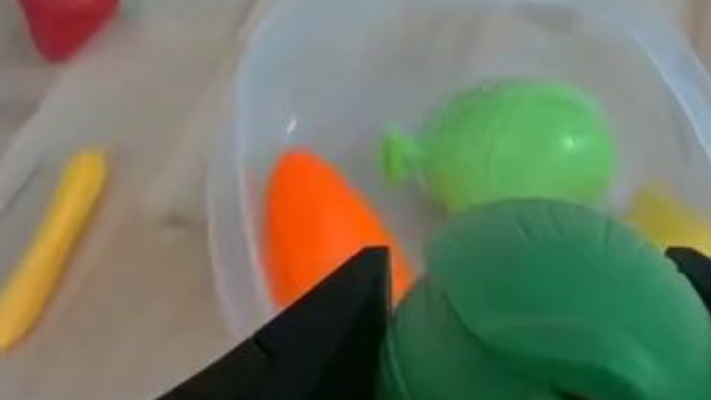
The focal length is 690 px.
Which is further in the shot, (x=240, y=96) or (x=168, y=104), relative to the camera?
(x=168, y=104)

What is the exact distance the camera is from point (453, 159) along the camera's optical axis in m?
0.21

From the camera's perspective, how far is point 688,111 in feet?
0.74

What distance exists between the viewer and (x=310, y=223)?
20.4 cm

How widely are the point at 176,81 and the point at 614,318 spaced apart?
22.4 cm

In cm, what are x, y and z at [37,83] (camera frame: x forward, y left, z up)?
(25.9, 10.8, 4.1)

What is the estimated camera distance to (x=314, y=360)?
0.07 metres

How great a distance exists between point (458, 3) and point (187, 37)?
104 mm

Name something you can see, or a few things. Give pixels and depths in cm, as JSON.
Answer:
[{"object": "yellow lemon", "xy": [673, 225], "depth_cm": 21.3}, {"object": "orange carrot", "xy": [324, 225], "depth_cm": 20.3}]

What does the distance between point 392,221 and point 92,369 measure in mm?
102

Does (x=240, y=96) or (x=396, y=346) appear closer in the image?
(x=396, y=346)

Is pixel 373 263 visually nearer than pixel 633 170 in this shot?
Yes

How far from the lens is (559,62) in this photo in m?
0.28

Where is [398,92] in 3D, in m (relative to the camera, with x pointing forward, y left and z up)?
(0.266, -0.017, 0.042)

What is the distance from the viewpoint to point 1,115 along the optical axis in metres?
0.25

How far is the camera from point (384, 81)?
0.27 m

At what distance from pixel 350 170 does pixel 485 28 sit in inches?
3.34

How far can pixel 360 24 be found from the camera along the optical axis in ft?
0.81
